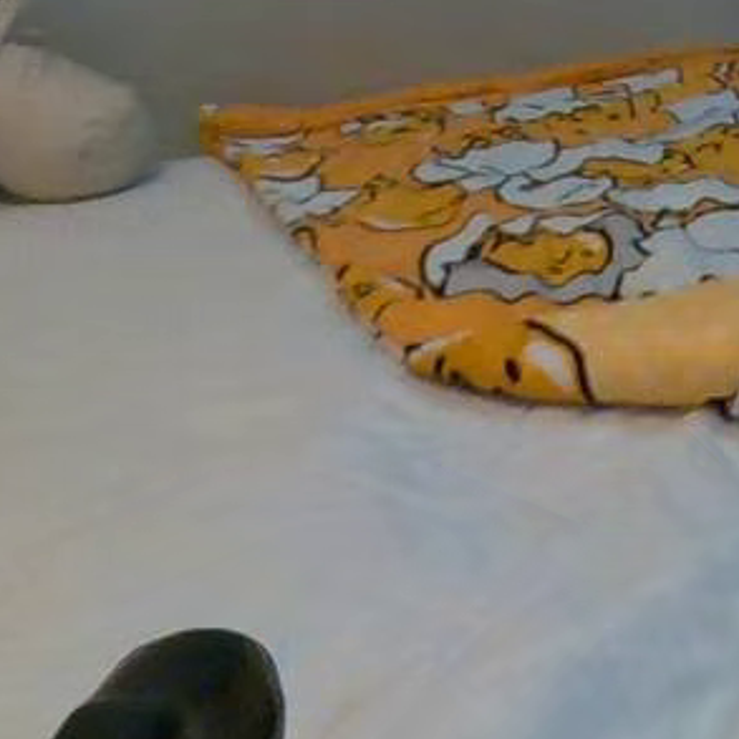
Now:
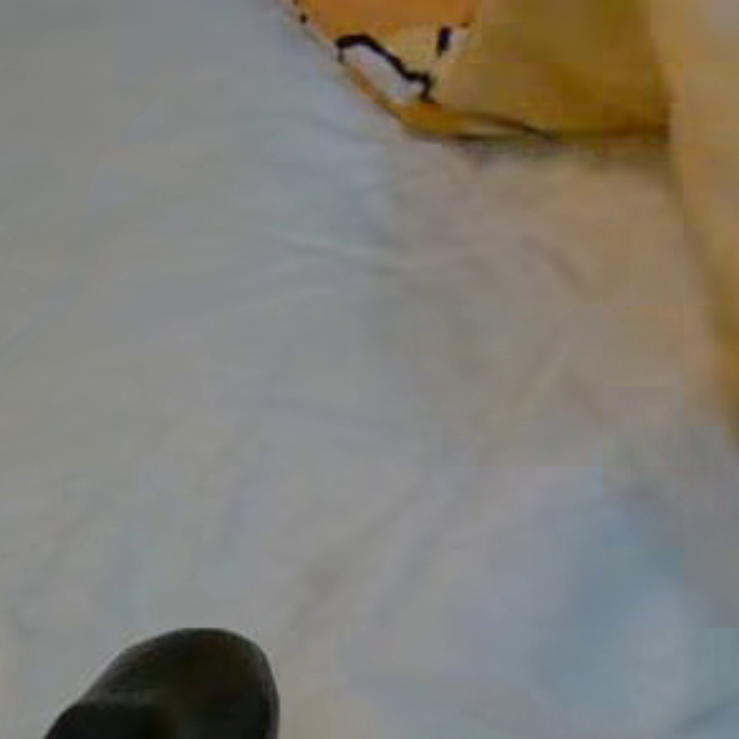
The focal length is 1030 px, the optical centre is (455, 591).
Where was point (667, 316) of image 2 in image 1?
[638, 550]
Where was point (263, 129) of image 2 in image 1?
[336, 397]
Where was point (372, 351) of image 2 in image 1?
[406, 553]
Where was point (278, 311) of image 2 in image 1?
[334, 519]
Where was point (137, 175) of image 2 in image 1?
[231, 416]
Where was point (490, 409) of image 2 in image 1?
[495, 600]
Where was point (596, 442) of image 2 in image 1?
[576, 629]
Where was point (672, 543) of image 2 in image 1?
[629, 703]
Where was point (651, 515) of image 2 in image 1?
[615, 682]
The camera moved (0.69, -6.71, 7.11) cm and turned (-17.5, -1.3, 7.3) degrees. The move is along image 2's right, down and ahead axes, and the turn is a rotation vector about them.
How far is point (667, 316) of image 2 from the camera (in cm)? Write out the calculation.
Match in image 1: (638, 550)
Lens distortion: small
Corrected for the turn = (638, 550) rotated by (17.5, 1.3, -7.3) degrees = (647, 193)
Shift in y = 193 - 316 = -123 px
Pixels from centre = 193 - 591 = -398 px
Depth = (focal length * move down - pixels from centre * move ahead) / shift = (1030 * (-6.71) - (-398) * 7.11) / (-123) = (-6911.3 - (-2829.78)) / (-123) = -4081.52 / (-123) = 33.2 cm
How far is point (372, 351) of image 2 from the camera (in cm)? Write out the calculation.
Match in image 1: (406, 553)
Lens distortion: small
Corrected for the turn = (406, 553) rotated by (17.5, 1.3, -7.3) degrees = (402, 231)
Shift in y = 231 - 351 = -120 px
Pixels from centre = 231 - 591 = -360 px
Depth = (focal length * move down - pixels from centre * move ahead) / shift = (1030 * (-6.71) - (-360) * 7.11) / (-120) = (-6911.3 - (-2559.6)) / (-120) = -4351.7 / (-120) = 36.3 cm
